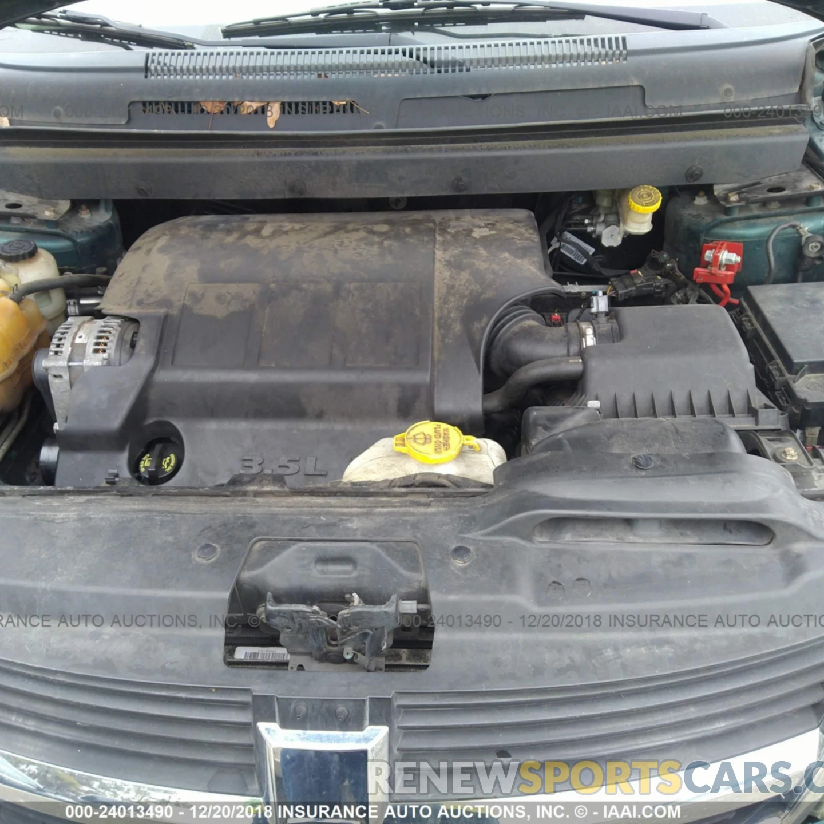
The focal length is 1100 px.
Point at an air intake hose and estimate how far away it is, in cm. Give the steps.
Pixel: (542, 339)
Opposite edges: (488, 347), (617, 328)
Apparent size = √((617 - 488)² + (347 - 328)²) = 130 px
True size ≈ 15.9 cm
Depth = focal length × true size / apparent size = 1100 × 15.9 / 130 = 134.5 cm
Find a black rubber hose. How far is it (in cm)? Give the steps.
Pixel: (533, 380)
Opposite edges: (482, 404), (581, 359)
Apparent size = √((581 - 482)² + (404 - 359)²) = 109 px
True size ≈ 12.9 cm
Depth = focal length × true size / apparent size = 1100 × 12.9 / 109 = 130.2 cm
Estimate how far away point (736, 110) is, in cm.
141.1
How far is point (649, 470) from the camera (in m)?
1.098
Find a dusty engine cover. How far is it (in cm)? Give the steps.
Pixel: (297, 342)
Opposite edges: (60, 421), (543, 262)
Apparent size = √((543 - 60)² + (421 - 262)²) = 508 px
True size ≈ 62.1 cm
Depth = focal length × true size / apparent size = 1100 × 62.1 / 508 = 134.5 cm
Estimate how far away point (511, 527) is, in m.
1.086
